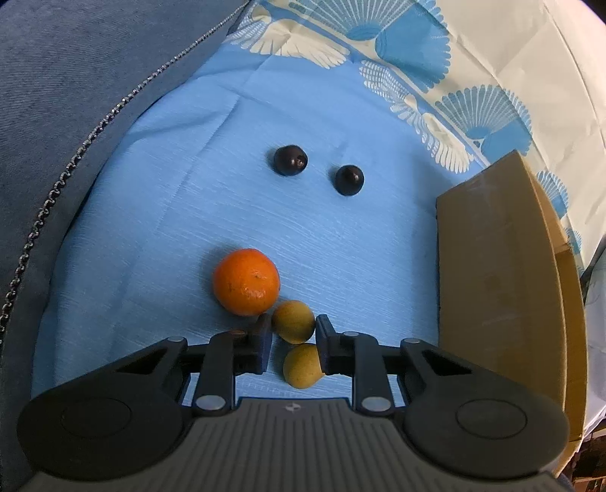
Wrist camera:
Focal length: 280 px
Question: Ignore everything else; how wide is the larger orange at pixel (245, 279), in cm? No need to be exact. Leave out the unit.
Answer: 4

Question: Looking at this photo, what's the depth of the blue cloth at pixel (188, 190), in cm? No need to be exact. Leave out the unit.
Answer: 18

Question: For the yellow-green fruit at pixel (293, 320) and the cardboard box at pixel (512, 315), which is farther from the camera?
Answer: cardboard box

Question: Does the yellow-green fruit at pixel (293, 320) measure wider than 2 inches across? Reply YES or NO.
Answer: NO.

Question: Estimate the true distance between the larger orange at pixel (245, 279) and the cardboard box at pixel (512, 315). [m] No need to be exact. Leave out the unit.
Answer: 0.22

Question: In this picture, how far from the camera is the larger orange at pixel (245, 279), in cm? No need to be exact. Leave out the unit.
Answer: 15

